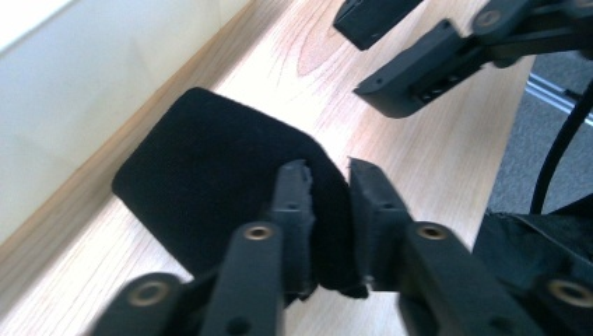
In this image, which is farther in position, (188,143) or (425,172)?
(425,172)

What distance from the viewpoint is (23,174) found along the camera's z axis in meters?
0.120

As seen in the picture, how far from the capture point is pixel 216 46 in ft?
0.623

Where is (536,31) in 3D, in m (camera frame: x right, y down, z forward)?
(0.068, -0.039, 0.085)

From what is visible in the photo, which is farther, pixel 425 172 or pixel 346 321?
pixel 425 172

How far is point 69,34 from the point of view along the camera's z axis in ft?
0.336

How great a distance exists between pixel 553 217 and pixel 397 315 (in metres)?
0.275

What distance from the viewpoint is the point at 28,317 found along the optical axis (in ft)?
0.428

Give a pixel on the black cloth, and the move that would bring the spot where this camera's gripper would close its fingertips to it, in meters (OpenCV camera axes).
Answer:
(210, 189), offset (-0.038, 0.000, -0.015)

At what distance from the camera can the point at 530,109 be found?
3.160ft

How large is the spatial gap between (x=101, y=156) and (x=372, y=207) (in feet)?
0.484

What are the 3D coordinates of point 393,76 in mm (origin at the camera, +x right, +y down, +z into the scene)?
(34, -32, 105)

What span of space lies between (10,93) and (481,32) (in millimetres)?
146

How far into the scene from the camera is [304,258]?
0.237 feet

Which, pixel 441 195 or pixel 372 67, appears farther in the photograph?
pixel 372 67

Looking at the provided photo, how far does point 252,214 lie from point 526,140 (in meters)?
1.097

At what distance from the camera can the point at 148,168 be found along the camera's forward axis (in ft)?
0.329

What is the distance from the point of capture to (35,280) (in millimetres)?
135
